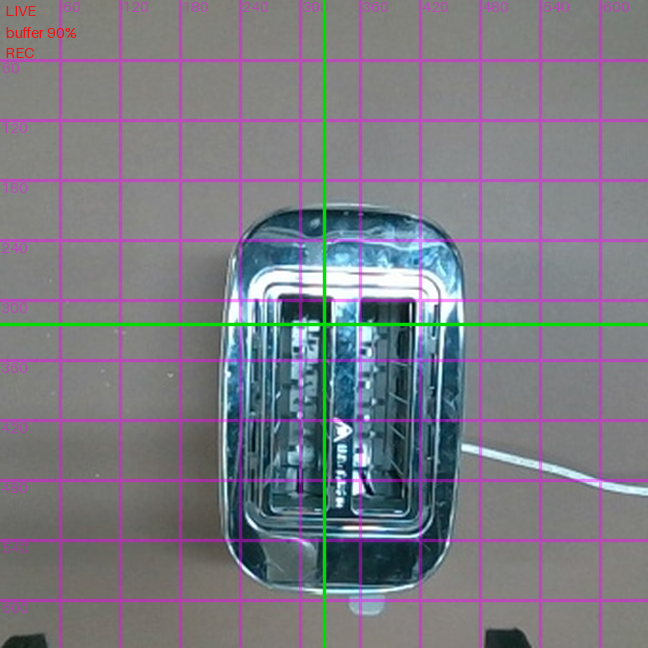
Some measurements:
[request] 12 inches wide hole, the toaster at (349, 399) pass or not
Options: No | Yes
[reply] Yes
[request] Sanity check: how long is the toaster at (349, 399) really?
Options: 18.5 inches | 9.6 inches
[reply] 9.6 inches
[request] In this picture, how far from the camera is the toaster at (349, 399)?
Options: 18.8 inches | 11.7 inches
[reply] 18.8 inches
